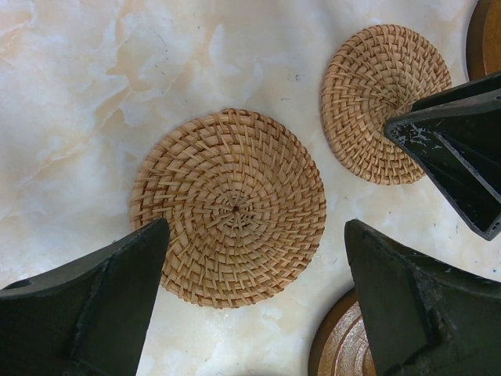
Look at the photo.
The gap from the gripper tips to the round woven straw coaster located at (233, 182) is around 2.9 cm.
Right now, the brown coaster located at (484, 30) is 19.8 cm from the gripper tips.
